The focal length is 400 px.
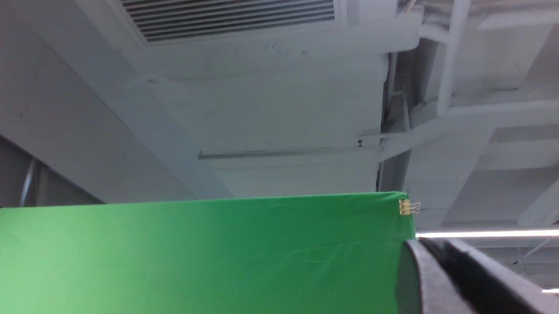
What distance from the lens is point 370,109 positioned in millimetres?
2013

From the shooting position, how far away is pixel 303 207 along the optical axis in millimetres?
829

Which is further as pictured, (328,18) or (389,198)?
(328,18)

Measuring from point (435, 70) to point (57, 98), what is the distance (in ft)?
7.090

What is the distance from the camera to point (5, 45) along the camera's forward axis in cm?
205.5

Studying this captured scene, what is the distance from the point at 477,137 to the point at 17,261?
2.162 meters

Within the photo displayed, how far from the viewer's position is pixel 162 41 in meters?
1.766

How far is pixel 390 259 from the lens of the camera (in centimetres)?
72.9

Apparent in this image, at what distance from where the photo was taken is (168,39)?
1.750 meters

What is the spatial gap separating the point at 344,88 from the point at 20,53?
174.9 cm

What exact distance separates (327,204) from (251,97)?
133.0 centimetres

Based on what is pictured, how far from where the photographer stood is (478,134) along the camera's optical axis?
2.191 metres

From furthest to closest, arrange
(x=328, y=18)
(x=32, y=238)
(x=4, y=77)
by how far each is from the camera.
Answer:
(x=4, y=77) > (x=328, y=18) > (x=32, y=238)

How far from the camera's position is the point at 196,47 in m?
1.774

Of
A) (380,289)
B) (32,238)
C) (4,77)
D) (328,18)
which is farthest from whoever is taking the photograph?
(4,77)

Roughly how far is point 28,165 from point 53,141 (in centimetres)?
20.2

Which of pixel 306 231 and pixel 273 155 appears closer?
pixel 306 231

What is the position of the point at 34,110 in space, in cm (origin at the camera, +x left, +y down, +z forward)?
(145.2, -31.1, 227.9)

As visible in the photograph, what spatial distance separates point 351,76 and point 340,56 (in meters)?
0.142

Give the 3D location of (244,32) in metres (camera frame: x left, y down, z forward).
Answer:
(0.181, -0.550, 1.654)

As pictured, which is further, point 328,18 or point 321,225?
point 328,18

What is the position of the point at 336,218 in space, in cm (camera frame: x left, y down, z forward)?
(-9.8, 11.0, 79.6)

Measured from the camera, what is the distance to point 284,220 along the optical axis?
2.714ft
